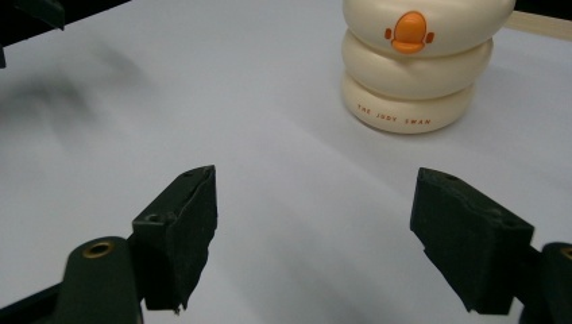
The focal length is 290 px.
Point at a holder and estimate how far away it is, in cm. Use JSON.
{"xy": [420, 61], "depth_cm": 17.9}
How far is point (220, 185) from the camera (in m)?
0.22
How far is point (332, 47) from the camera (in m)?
0.33
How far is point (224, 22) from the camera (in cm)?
40.9
